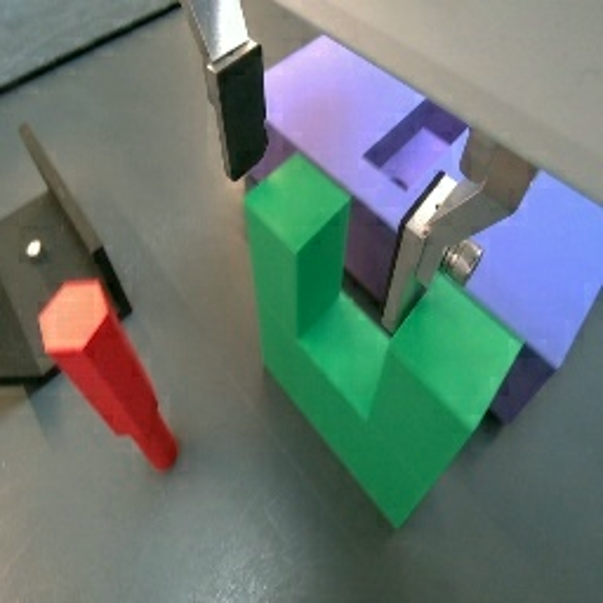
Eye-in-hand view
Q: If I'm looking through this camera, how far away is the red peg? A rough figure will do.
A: The red peg sits 5 in from the camera.
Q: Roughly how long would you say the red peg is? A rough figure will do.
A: The estimate for the length of the red peg is 3 in.
